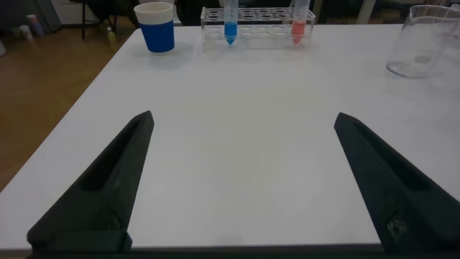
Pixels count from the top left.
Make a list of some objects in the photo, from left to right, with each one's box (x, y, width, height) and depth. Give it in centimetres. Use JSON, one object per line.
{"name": "small plastic bottle", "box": [11, 27, 12, 13], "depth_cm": 245.9}
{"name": "small plastic bottle", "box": [19, 24, 14, 17], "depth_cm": 241.5}
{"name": "small plastic bottle", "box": [26, 14, 19, 23], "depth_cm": 247.2}
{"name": "small plastic bottle", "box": [107, 27, 9, 24], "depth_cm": 211.9}
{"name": "blue and white cup", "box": [134, 2, 41, 51], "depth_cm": 44.9}
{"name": "clear test tube rack", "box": [201, 7, 115, 44], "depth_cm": 61.1}
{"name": "tube with blue liquid", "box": [224, 0, 15, 45], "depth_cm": 46.9}
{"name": "tube with red liquid", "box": [292, 0, 18, 45], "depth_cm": 50.2}
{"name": "clear glass beaker", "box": [386, 5, 74, 73], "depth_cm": 37.3}

